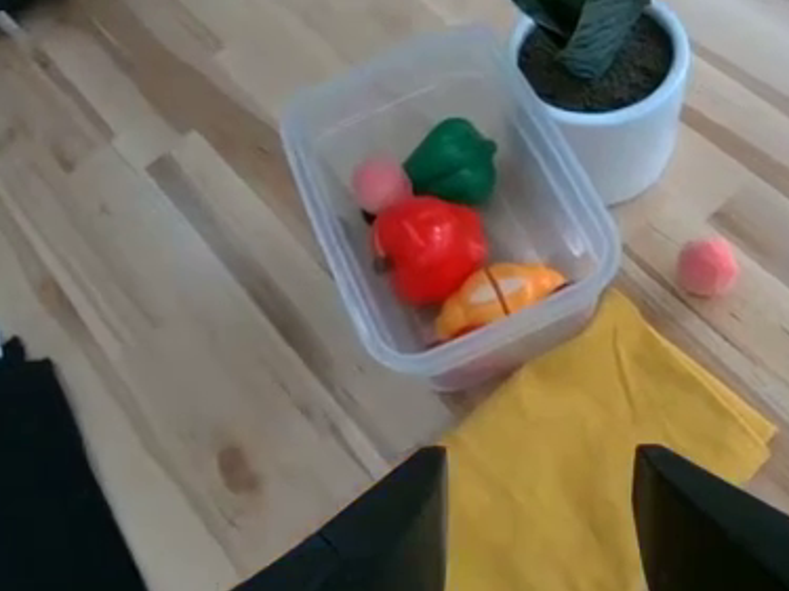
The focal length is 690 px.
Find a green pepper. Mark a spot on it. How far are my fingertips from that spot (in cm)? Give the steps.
Where the fingertips would meet: pixel (552, 473), depth: about 10.9 cm
Green pepper: pixel (451, 165), depth: about 37.7 cm
Ahead = object depth - fingertip depth = 37.7 - 10.9 = 26.8 cm
Right of the fingertips: about -3.0 cm
Down from the fingertips: about -12.5 cm
Total distance = sqrt(ahead^2 + right^2 + down^2) = sqrt(26.8^2 + (-3.0)^2 + (-12.5)^2) = 29.7 cm
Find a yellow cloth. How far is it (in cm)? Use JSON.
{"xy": [613, 394], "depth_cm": 34.9}
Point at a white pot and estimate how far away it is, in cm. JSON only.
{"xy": [623, 141], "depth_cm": 35.0}
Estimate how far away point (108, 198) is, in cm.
45.4
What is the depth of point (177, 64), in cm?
49.1
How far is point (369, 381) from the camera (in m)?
0.382
